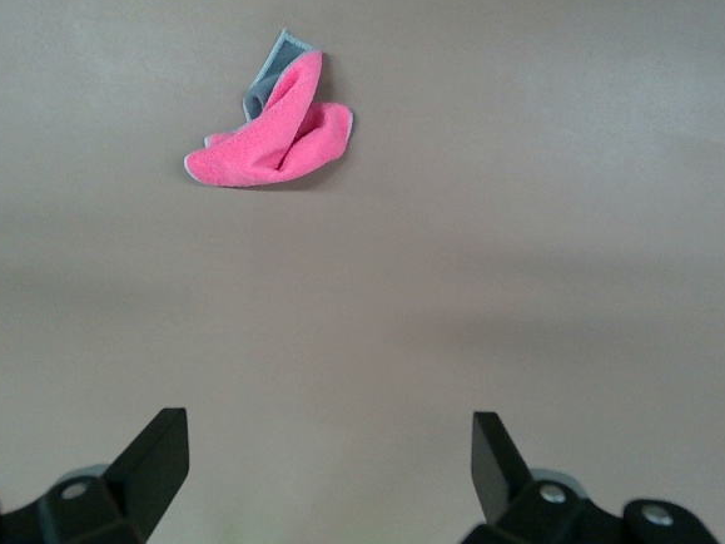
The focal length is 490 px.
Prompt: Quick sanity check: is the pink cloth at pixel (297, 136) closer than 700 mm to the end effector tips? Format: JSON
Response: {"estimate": true}

